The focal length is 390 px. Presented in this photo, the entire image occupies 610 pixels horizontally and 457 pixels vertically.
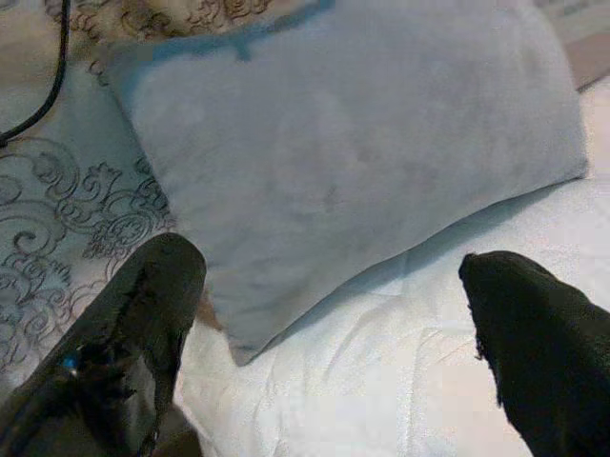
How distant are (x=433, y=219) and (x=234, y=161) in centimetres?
17.0

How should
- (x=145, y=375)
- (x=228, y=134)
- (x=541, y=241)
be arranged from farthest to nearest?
1. (x=541, y=241)
2. (x=228, y=134)
3. (x=145, y=375)

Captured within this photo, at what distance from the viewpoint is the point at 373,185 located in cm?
29.2

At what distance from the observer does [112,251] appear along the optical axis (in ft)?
0.96

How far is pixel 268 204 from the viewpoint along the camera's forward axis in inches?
10.89

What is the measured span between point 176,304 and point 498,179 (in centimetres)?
32.9

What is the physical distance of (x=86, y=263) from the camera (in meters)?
0.28

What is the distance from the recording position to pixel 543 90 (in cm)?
34.5

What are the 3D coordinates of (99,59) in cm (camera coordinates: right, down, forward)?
(-15.0, -12.0, 28.3)

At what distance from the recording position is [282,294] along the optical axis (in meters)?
0.29

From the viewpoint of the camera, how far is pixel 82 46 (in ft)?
0.92

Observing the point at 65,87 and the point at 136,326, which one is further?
the point at 65,87

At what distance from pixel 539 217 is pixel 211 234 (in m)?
0.30

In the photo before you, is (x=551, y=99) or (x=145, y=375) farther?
(x=551, y=99)

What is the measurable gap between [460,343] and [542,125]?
21.9 centimetres

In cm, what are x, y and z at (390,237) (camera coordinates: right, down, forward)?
(6.9, 1.0, 31.5)

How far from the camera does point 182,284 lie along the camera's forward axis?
83 millimetres

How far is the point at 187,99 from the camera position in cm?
27.4

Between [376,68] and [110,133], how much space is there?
205 millimetres

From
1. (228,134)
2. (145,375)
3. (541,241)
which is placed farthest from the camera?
(541,241)

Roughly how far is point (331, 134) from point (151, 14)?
0.16 meters

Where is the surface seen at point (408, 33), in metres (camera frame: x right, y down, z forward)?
(0.079, -0.145, 0.295)
